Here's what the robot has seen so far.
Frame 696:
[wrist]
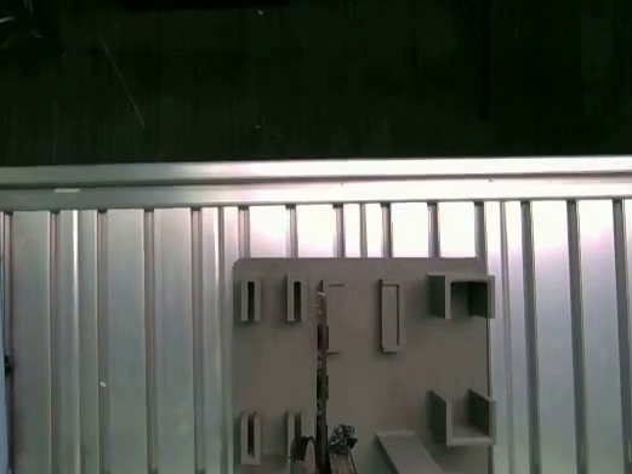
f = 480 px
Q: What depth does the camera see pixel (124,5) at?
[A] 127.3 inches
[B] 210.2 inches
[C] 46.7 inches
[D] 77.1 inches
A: C
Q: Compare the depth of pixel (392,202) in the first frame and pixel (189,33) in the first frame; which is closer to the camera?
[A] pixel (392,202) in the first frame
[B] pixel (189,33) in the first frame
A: A
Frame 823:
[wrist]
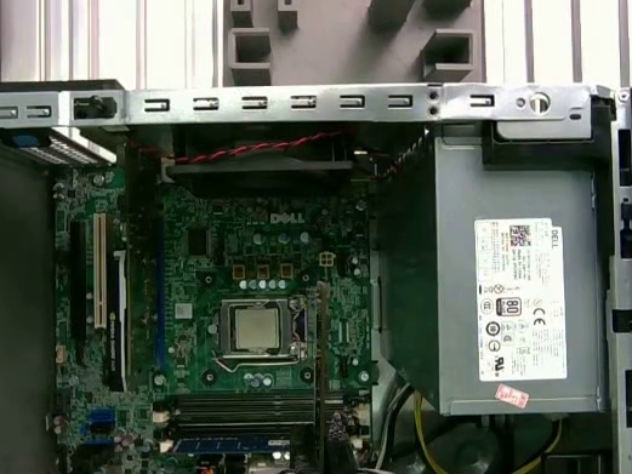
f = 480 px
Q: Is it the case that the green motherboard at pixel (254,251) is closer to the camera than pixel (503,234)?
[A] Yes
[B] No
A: B
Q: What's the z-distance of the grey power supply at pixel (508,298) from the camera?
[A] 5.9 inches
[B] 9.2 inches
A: B
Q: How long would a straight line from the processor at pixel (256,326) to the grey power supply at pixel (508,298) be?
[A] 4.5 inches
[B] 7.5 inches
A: B
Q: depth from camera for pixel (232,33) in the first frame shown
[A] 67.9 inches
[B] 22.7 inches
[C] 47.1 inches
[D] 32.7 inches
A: C
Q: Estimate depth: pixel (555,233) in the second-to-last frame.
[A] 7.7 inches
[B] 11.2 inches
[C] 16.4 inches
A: C
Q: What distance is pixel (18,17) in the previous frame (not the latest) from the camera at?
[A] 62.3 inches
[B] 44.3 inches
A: B
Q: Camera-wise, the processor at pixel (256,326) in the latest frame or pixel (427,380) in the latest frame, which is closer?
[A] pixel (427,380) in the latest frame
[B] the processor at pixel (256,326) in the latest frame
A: A
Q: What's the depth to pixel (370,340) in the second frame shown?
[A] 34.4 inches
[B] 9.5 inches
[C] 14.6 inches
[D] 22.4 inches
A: C
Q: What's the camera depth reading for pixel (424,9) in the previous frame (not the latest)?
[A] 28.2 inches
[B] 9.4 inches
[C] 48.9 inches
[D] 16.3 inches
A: C
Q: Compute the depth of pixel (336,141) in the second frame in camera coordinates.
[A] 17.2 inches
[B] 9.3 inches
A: B
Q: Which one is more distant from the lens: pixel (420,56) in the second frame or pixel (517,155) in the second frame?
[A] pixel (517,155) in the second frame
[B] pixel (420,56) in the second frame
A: B
